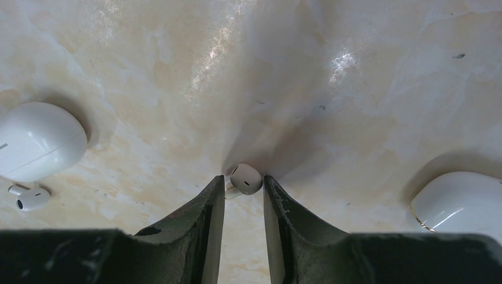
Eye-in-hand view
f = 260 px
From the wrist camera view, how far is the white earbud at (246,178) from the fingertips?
Around 0.6cm to the white earbud at (246,178).
